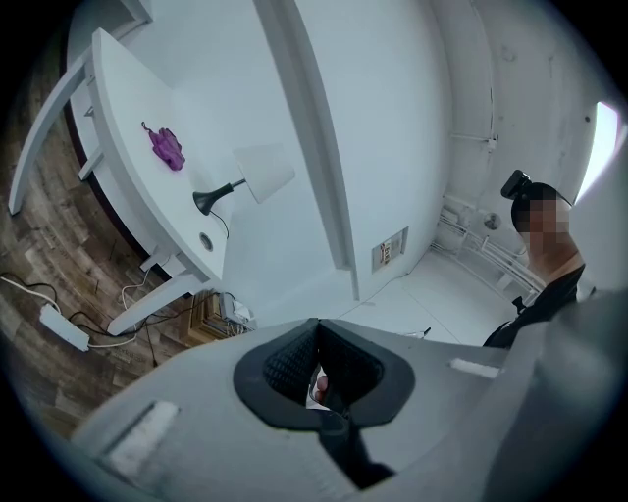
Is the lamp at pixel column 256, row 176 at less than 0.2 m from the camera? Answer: nope
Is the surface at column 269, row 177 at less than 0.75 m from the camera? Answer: yep
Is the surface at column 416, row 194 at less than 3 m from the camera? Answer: yep
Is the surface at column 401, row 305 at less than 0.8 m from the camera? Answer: nope
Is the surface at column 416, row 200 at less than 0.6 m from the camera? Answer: nope
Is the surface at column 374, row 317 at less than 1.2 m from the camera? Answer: nope
